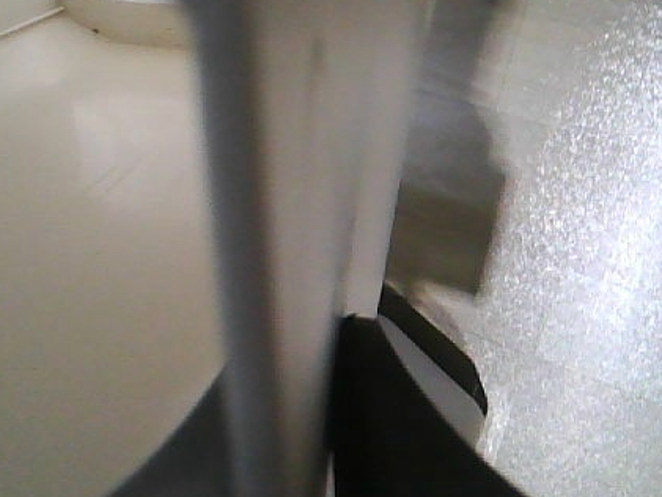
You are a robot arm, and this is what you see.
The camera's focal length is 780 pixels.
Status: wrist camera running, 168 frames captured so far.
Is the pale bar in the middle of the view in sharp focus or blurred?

Blurred

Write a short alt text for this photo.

A blurry close-up of a pale upright edge between a smooth cream surface and a shiny speckled floor.

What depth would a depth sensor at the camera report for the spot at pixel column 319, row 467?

~5.2 in

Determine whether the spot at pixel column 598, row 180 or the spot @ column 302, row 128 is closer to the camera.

the spot @ column 302, row 128

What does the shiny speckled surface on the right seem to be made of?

It looks like a hard, glossy flooring such as tile or polished stone.

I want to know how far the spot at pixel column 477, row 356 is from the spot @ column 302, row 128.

~25.6 in

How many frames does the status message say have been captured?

168 frames

